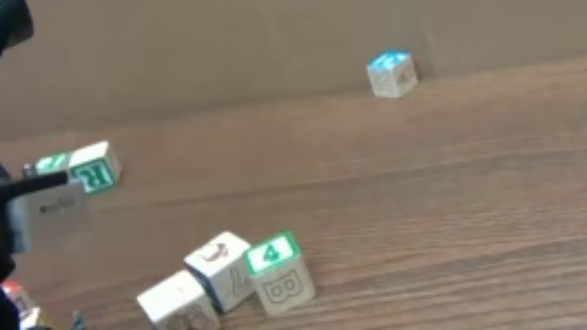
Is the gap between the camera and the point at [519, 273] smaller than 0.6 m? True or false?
True.
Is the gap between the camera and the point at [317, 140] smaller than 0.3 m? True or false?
False.
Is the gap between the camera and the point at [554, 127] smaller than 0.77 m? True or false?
True.
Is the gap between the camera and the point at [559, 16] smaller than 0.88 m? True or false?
True.
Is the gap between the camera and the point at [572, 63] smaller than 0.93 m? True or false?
True.
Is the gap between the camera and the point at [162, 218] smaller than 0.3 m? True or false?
False.
